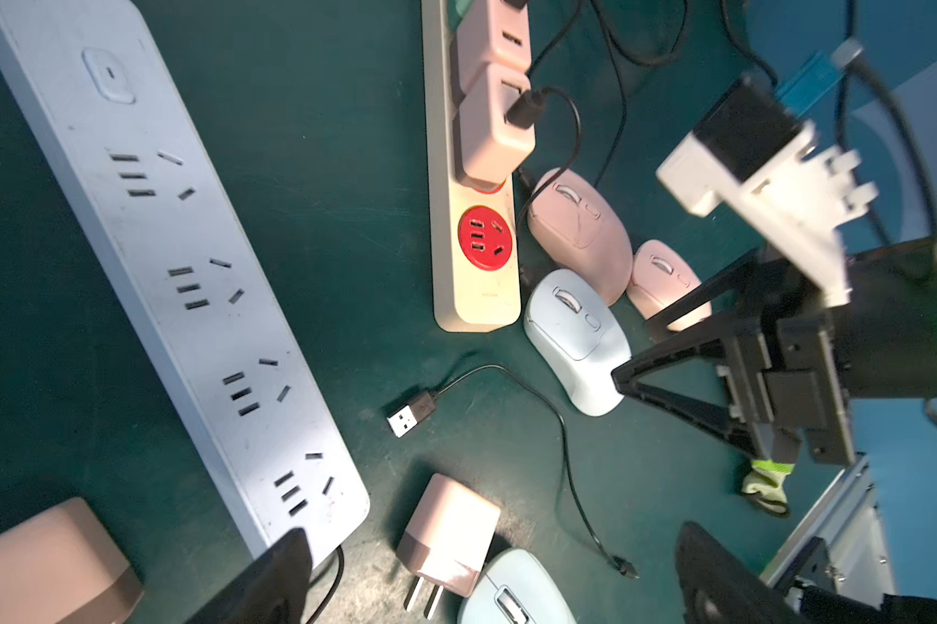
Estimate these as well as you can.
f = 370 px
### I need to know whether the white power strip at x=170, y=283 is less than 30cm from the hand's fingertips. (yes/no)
yes

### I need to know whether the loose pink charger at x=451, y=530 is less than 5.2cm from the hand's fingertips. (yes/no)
no

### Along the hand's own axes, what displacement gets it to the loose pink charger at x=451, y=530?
left 2.1cm, then down 8.5cm, then forward 6.0cm

